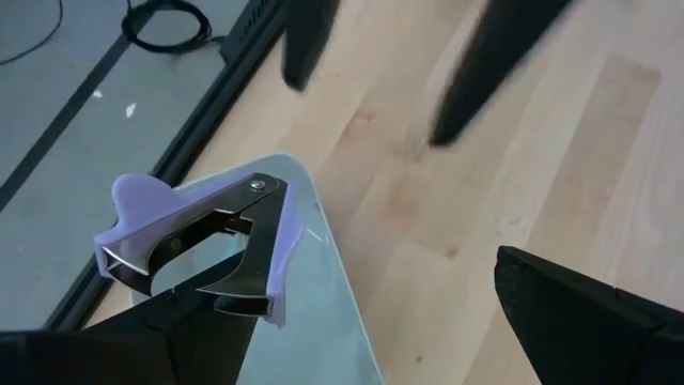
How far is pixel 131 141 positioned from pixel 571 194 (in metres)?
1.426

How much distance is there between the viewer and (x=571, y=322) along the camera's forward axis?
7.4 centimetres

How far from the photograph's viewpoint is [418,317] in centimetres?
28.2

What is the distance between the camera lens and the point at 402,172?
0.314 metres

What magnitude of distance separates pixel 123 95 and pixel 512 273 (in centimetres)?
161.2

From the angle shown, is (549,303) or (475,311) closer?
(549,303)

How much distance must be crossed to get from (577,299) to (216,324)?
77mm

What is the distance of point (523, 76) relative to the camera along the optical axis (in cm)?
32.9

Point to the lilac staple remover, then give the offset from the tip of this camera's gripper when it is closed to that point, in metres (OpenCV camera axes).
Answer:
(262, 237), offset (-0.033, -0.007, -0.013)

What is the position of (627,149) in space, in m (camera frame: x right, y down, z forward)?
(0.251, -0.042, 0.303)

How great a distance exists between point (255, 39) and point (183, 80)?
46.35 inches

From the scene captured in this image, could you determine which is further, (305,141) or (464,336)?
(305,141)

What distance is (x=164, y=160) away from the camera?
12.42 inches

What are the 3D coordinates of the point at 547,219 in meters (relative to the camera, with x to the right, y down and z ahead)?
(0.173, 0.020, 0.293)

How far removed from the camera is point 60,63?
4.651 feet

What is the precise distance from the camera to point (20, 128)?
1.350 metres

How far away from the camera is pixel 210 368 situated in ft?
0.241
